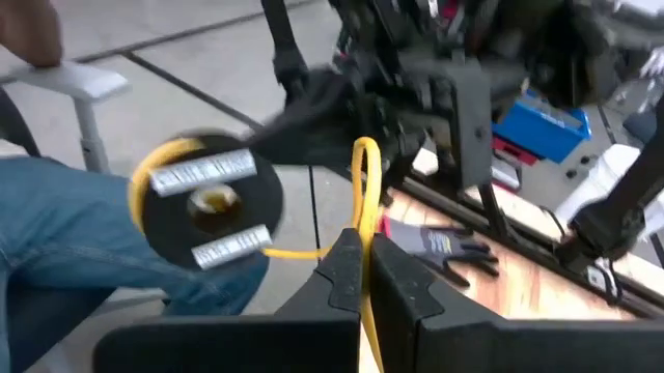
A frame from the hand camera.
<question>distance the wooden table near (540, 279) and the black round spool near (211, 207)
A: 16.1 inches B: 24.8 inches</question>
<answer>B</answer>
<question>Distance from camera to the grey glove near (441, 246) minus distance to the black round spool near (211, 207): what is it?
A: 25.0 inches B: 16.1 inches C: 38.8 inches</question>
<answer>B</answer>
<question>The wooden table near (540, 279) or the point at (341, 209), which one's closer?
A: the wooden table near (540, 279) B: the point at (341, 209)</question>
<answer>A</answer>
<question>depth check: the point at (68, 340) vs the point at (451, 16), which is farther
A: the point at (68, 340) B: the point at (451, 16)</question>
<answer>A</answer>
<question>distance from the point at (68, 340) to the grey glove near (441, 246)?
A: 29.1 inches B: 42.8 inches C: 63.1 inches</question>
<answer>B</answer>
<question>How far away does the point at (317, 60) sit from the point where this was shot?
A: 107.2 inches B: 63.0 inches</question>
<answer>A</answer>
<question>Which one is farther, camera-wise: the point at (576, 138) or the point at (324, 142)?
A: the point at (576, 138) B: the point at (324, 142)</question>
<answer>A</answer>
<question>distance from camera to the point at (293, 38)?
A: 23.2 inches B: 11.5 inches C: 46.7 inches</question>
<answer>A</answer>
